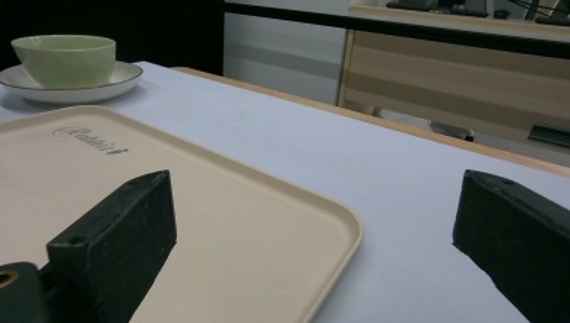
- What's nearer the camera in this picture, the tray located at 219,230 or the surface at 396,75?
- the tray located at 219,230
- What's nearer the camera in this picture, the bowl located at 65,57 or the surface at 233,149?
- the surface at 233,149
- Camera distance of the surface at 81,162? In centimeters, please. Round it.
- ~30 cm
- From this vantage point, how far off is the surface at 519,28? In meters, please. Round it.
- ~1.04 m
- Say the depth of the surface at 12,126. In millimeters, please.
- ~341 mm
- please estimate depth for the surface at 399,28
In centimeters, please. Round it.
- ~105 cm
